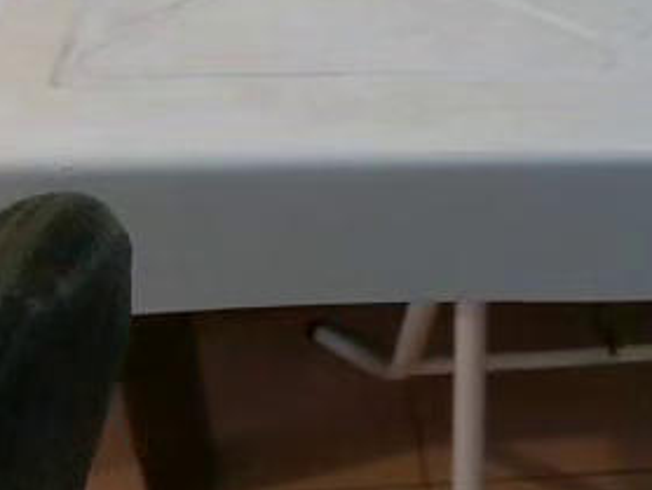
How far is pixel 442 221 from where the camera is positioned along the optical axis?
0.206 meters

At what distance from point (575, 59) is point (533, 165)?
5.0 cm

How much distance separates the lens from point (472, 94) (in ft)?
0.725

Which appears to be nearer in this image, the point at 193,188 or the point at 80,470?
the point at 80,470

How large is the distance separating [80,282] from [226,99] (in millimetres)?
140

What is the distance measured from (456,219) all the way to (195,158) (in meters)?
0.058

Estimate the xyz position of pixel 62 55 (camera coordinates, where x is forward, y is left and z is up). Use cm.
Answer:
(24.0, 6.7, 4.9)

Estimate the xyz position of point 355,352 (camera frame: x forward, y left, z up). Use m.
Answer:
(1.134, -0.035, -0.127)

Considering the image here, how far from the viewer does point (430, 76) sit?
9.00 inches

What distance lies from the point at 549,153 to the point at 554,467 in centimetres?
89.4

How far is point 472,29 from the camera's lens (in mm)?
248

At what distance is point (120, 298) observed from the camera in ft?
0.327

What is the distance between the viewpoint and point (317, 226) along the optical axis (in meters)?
0.206

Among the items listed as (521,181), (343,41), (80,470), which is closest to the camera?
(80,470)

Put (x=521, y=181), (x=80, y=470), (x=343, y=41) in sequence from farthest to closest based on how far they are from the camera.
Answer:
1. (x=343, y=41)
2. (x=521, y=181)
3. (x=80, y=470)

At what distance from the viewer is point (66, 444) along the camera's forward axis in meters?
0.084

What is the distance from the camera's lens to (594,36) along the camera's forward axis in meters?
0.245

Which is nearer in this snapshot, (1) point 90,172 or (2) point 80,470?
(2) point 80,470

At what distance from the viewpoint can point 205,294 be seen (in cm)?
21.6

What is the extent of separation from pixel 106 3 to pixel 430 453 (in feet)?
2.794

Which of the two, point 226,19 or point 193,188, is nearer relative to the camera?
point 193,188

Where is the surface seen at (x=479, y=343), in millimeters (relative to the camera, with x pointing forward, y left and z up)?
(727, -118, -75)

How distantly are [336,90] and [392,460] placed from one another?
2.826 feet
